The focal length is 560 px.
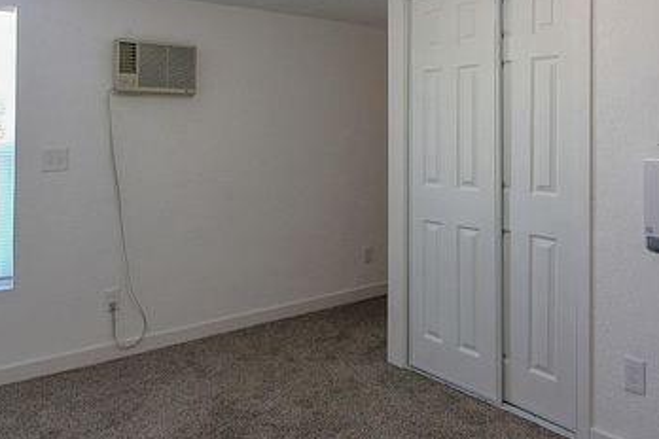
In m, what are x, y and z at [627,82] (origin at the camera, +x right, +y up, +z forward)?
(1.17, 0.53, 1.98)

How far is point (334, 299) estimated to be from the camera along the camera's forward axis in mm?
4472

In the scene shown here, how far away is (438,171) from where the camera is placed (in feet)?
9.62

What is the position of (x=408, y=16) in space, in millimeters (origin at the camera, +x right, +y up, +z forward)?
(448, 1149, 2987)

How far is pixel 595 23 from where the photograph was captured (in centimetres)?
205

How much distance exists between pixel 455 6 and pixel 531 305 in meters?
1.54

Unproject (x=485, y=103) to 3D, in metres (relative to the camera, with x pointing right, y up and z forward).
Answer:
(0.77, 0.57, 2.60)

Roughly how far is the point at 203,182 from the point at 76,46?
1099 mm

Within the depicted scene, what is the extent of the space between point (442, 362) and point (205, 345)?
158 centimetres

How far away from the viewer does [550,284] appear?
2447 millimetres

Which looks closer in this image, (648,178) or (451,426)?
(648,178)

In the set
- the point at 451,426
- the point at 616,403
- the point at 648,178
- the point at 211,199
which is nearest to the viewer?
the point at 648,178

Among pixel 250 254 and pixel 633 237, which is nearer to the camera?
pixel 633 237

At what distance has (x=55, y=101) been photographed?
336 cm

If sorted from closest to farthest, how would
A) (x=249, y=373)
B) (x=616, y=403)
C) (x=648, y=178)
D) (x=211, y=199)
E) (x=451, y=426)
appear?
(x=648, y=178) < (x=616, y=403) < (x=451, y=426) < (x=249, y=373) < (x=211, y=199)

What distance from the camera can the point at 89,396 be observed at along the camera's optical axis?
3194mm

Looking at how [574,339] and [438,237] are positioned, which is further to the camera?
[438,237]

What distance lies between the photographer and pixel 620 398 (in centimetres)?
217

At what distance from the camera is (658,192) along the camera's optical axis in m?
1.83

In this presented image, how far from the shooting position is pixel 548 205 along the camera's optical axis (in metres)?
2.40

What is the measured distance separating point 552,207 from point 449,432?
1100 millimetres

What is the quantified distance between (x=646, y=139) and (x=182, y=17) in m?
2.91

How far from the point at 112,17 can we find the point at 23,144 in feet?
2.88
